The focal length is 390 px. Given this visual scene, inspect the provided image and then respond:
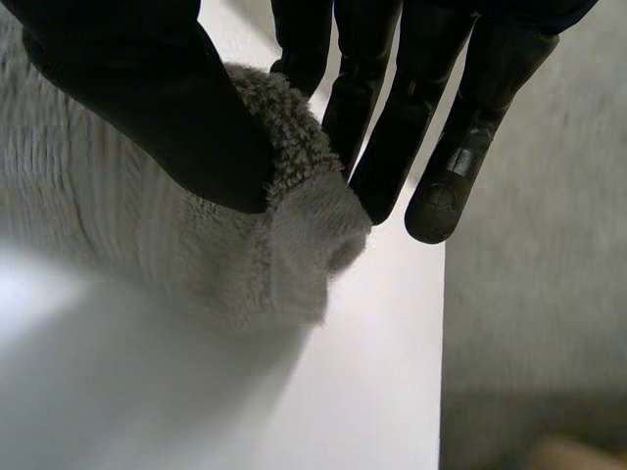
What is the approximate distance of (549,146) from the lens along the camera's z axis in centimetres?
55.8

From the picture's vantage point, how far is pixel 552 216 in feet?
1.918

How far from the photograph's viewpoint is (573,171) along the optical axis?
55.5 centimetres

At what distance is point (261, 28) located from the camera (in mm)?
581
